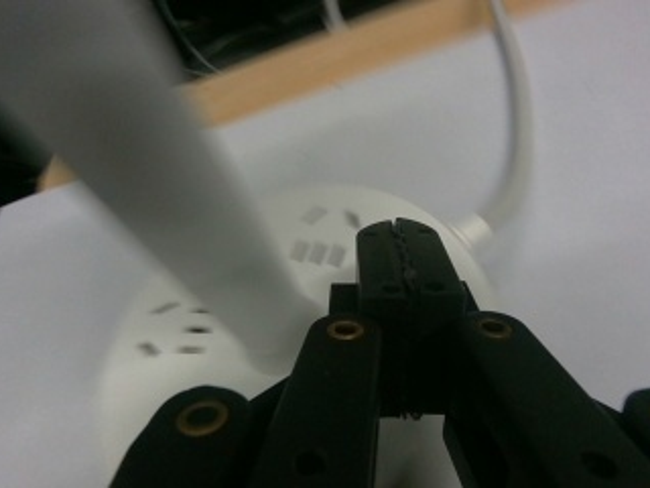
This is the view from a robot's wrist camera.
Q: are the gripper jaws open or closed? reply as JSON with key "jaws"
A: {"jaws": "closed"}
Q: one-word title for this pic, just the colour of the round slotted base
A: White
Q: Which is nearer to us in this shot, the pale blurred stem near (124, 131) or the spot at (382, 251)?
A: The pale blurred stem near (124, 131)
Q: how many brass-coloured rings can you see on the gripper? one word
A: Three
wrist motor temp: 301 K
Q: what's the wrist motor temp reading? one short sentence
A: The wrist motor temperature reads 301 K.
